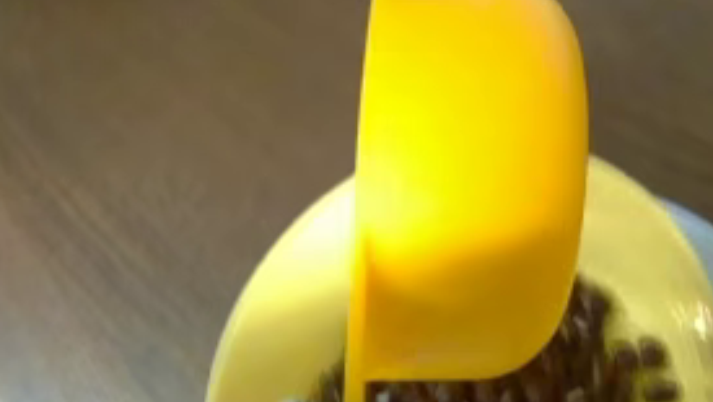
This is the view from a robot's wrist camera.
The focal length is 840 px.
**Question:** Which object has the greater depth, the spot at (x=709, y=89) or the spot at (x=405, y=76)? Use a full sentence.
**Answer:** Of the spot at (x=709, y=89) and the spot at (x=405, y=76), the more remote from the camera is the spot at (x=709, y=89).

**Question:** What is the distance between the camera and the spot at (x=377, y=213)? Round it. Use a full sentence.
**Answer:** In camera coordinates, the spot at (x=377, y=213) has a depth of 10cm.

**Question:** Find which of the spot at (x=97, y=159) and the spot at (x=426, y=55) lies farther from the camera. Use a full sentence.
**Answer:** In this photo, of the spot at (x=97, y=159) and the spot at (x=426, y=55), the more distant one is the spot at (x=97, y=159).

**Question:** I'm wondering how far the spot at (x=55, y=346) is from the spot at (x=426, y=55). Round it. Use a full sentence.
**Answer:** The segment joining the spot at (x=426, y=55) and the spot at (x=55, y=346) has a length of 30cm.

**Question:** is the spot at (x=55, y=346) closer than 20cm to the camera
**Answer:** no

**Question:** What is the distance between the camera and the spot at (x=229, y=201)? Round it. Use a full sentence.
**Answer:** From the viewpoint of this photo, the spot at (x=229, y=201) is 37cm away.

